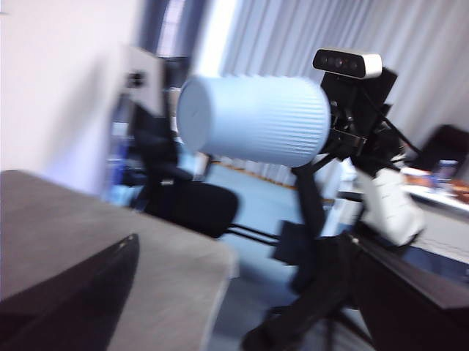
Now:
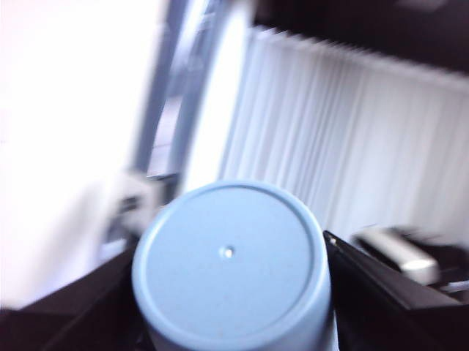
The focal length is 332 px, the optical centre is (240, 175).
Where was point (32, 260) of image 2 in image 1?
[54, 126]
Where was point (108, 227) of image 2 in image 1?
[120, 100]
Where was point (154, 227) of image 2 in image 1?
moved
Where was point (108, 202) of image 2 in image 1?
[117, 75]
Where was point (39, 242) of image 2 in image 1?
[57, 109]
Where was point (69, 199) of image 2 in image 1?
[78, 69]
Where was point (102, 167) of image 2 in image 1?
[107, 37]
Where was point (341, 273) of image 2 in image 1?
on the gripper
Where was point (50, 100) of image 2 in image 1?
out of view
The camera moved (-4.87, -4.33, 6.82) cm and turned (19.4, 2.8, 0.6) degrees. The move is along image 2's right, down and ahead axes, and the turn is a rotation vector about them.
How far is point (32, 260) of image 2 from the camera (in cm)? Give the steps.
In image 1: (54, 126)
Lens distortion: small
With the camera's turn undone = (54, 126) rotated by (-19.4, -2.8, -0.6) degrees = (30, 242)
Disparity in y = 242 − 260 = -18 px
Pixels from centre = 242 − 175 = 67 px
Depth = (focal length × move down − pixels from centre × move ahead) / disparity = (332 × (-4.33) − 67 × 6.82) / (-18) = (-1437.56 − 456.94) / (-18) = -1894.5 / (-18) = 105.2 cm
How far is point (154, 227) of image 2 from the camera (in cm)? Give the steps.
In image 1: it moved, so can't triangulate
Depth by eye ≈ 10.5 cm
